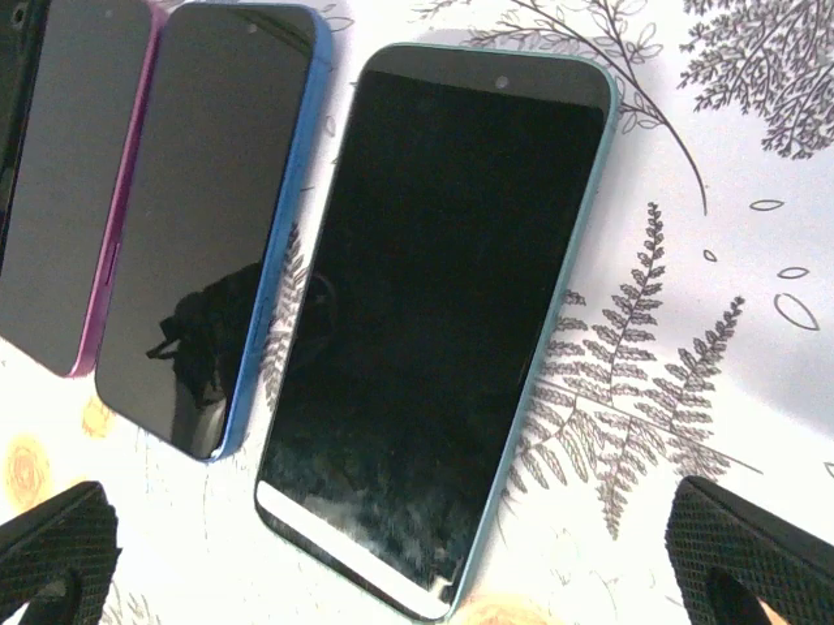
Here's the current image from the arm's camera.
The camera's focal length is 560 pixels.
Question: If the magenta case at (47,309) were dragged vertically to the bottom of the photo, would the bottom-right quarter contain it? Return JSON.
Answer: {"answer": "no"}

Question: To back away from the magenta case at (47,309), should the gripper move toward the left or right side of the image? Return JSON.
Answer: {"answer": "right"}

